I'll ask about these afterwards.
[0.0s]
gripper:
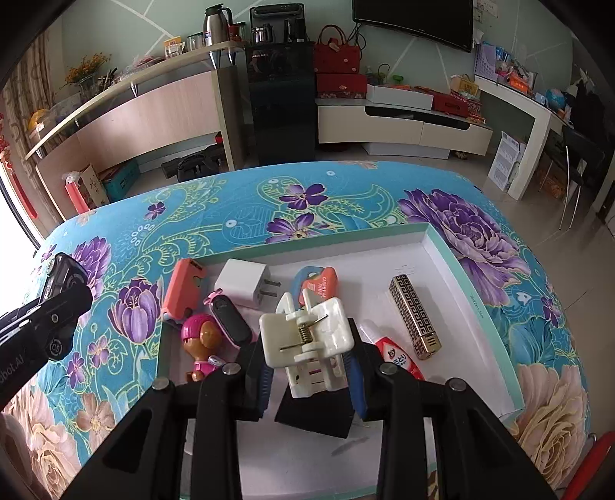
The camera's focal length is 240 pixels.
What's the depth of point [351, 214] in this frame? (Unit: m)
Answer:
It's roughly 0.306 m from the lens.
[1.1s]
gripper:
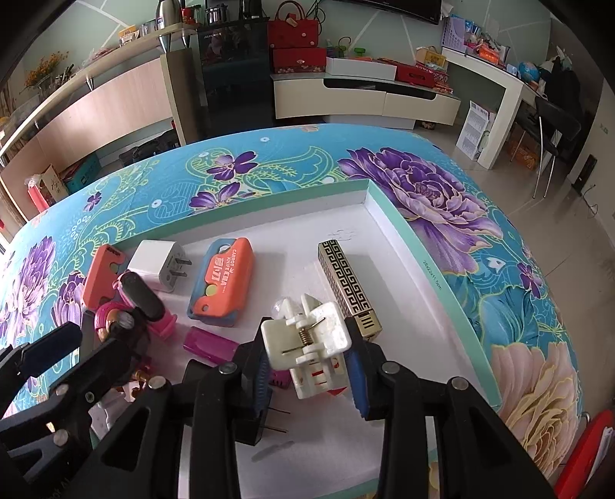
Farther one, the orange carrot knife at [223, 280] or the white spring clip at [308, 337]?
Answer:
I'd go with the orange carrot knife.
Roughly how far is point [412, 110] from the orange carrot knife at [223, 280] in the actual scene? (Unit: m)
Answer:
Best guess: 1.626 m.
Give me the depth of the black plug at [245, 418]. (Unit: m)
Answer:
Looks like 0.067 m.
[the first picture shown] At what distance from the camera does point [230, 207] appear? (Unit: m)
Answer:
I'd say 0.324 m.
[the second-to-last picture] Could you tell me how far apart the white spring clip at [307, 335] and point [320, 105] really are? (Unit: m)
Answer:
About 1.273 m.
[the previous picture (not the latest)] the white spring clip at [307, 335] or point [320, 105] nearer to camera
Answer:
the white spring clip at [307, 335]
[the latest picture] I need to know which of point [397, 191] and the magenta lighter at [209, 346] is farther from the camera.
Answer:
I'd go with point [397, 191].
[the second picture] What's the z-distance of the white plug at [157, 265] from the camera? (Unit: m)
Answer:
That's 0.165 m.
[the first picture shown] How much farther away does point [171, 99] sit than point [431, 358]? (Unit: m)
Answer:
by 0.770 m
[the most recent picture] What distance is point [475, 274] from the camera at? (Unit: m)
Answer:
It's 0.188 m away.
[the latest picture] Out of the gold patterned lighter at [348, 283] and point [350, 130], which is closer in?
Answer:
The nearer one is the gold patterned lighter at [348, 283].
